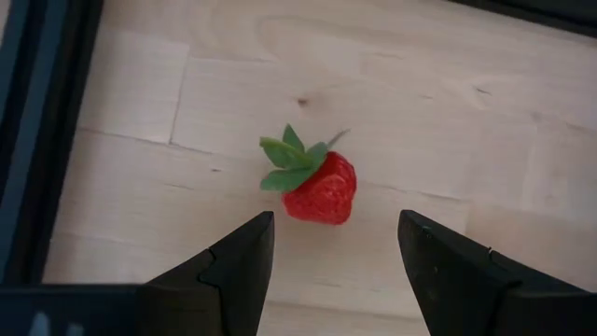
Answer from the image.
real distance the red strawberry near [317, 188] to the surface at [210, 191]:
5 cm
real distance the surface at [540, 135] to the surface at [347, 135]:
10 cm
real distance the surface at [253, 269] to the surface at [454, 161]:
12 cm
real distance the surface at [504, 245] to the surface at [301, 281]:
10 cm
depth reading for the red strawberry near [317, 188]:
11 cm
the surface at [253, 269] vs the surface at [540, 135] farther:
the surface at [540, 135]
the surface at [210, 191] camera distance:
13 cm
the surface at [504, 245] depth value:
15 cm
